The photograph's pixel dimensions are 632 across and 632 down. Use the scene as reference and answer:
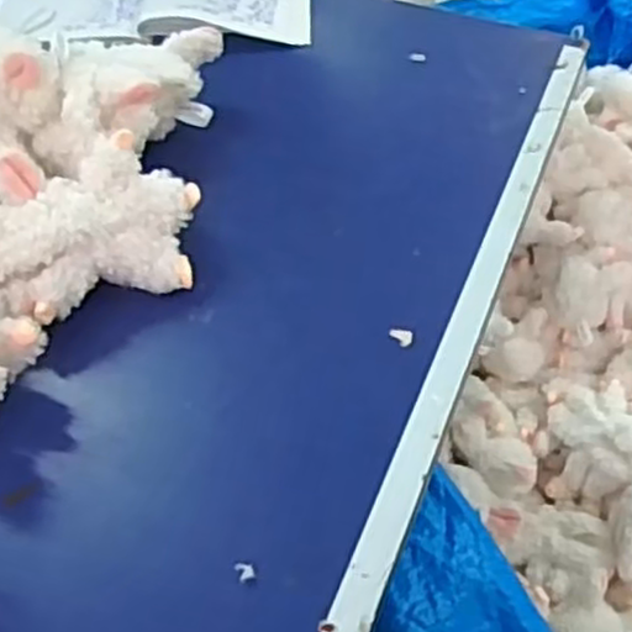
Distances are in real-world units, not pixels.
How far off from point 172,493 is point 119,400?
0.233 ft

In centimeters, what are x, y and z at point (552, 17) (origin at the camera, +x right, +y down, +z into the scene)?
(33.8, -42.6, 124.7)

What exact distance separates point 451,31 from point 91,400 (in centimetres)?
44.5

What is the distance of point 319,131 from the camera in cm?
65.9

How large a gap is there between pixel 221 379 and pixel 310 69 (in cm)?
30.9

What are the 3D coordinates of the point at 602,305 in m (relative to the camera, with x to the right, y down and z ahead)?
(0.326, -0.012, 1.003)

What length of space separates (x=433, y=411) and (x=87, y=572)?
0.19 m

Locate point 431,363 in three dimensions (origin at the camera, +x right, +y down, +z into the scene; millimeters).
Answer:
(66, 27, 510)

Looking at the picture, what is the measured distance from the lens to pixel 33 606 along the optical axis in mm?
424

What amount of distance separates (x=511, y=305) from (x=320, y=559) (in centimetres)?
68.3

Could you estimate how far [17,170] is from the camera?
50.8cm

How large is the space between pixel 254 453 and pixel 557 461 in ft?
2.02

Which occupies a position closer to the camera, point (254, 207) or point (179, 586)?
point (179, 586)

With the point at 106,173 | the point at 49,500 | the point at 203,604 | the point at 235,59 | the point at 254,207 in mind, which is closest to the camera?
the point at 203,604

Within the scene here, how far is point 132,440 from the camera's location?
19.32 inches

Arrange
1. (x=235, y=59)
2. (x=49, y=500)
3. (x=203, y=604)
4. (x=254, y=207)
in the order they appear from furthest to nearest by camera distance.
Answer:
(x=235, y=59)
(x=254, y=207)
(x=49, y=500)
(x=203, y=604)

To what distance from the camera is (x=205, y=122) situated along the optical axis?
0.64 metres

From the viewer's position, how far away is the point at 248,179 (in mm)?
614

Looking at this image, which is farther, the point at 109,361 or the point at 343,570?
the point at 109,361

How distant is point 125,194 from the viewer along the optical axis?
52.5cm

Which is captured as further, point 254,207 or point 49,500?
point 254,207

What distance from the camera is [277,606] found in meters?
0.42

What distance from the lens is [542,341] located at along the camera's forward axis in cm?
102.5
